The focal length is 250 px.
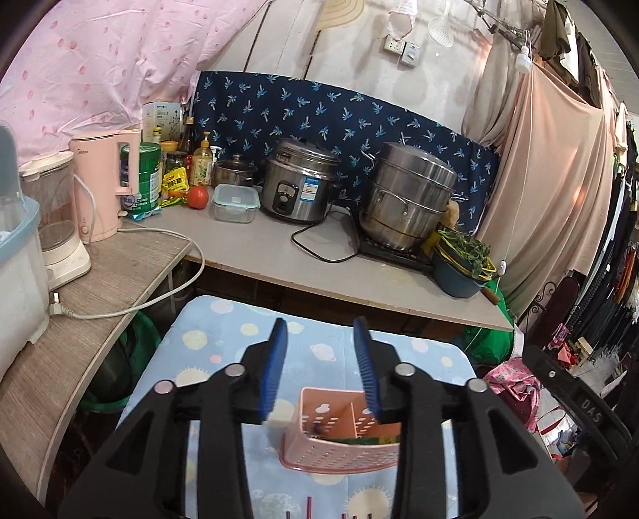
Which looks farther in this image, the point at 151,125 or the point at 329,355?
the point at 151,125

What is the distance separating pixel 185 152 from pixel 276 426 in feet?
2.871

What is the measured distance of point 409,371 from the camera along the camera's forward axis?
0.073 metres

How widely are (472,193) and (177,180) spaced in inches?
47.15

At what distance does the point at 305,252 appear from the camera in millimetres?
684

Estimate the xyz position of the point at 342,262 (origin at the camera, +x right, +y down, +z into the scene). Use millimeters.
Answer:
(64, 10, 695)

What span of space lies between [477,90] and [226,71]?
1.197 metres

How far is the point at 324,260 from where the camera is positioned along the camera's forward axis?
2.204 ft

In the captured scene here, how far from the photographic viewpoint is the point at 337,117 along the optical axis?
87.4 centimetres

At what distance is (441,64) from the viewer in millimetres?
798

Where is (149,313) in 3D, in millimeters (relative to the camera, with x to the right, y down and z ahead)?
(-483, 152, 562)

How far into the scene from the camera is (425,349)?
20.26 inches

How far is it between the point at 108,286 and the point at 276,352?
424 millimetres

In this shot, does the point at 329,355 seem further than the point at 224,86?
No

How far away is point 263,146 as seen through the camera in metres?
0.966

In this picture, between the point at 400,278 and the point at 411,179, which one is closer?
the point at 411,179

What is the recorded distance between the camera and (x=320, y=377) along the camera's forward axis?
392 millimetres

